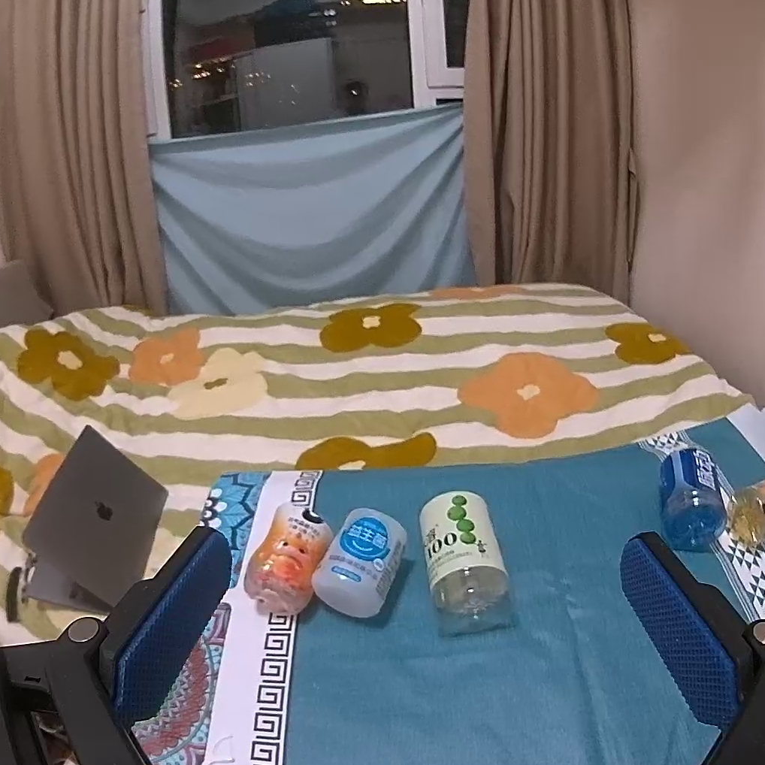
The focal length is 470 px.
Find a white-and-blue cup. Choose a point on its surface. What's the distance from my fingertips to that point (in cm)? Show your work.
Where the fingertips would meet: at (427, 522), depth: about 13.1 cm
White-and-blue cup: at (361, 564), depth: about 33.6 cm
Forward = object depth - fingertip depth = 33.6 - 13.1 = 20.5 cm
Right of the fingertips: about -5.1 cm
Down from the fingertips: about 9.0 cm
Straight-line distance = sqrt(forward^2 + right^2 + down^2) = sqrt(20.5^2 + (-5.1)^2 + 9.0^2) = 23.0 cm
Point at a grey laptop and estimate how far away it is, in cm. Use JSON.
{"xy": [95, 515], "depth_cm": 57.6}
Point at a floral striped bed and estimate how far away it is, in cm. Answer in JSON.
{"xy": [358, 376], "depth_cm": 101.7}
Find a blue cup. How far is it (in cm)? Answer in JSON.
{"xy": [692, 497], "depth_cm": 36.7}
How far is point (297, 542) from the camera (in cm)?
36.2
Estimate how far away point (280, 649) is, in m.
0.327
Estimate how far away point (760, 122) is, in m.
0.725
